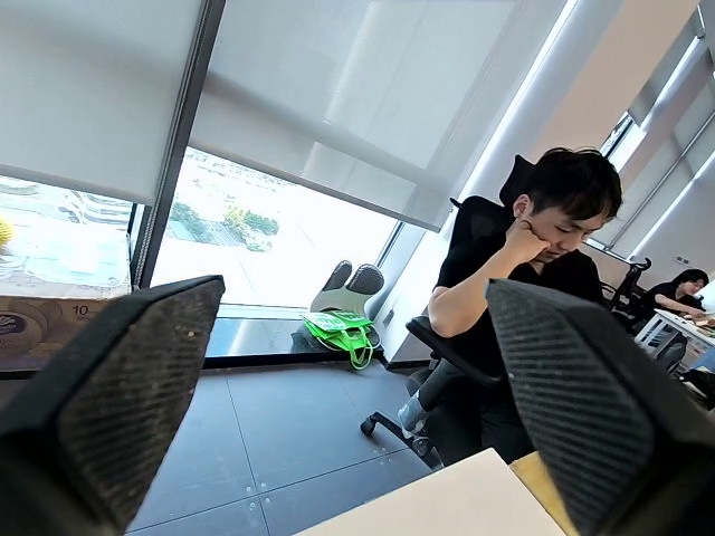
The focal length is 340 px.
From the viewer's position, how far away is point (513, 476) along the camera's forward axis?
416mm

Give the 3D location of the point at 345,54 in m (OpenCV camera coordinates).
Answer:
(-0.027, -0.654, 1.002)

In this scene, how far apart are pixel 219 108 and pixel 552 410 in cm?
105.3

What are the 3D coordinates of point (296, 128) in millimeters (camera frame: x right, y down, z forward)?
(-183, -459, 1060)

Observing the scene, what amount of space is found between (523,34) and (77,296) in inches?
65.74

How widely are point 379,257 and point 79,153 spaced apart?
4.015 ft

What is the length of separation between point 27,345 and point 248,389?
63.5 cm

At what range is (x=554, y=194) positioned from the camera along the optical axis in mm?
801

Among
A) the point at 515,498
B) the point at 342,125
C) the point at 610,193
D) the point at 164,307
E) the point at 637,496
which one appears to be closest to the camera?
the point at 637,496

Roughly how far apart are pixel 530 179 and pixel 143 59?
0.940 m

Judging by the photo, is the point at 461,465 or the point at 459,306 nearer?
the point at 461,465

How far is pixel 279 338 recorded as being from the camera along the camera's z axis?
150.2 cm

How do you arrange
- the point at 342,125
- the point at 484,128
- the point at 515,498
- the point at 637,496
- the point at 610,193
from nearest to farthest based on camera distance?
1. the point at 637,496
2. the point at 515,498
3. the point at 610,193
4. the point at 342,125
5. the point at 484,128

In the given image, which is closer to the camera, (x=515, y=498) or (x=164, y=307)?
(x=164, y=307)

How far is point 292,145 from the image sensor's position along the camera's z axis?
1.088m

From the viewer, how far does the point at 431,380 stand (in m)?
0.941

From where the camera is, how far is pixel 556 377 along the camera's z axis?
6.5 cm

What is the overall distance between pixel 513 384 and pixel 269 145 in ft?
3.619

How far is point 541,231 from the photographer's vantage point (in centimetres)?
82.4

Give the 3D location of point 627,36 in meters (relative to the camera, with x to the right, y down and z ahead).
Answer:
(0.960, -0.844, 1.176)

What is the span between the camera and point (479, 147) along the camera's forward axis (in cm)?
145.9

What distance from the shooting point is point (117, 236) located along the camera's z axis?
3.604ft
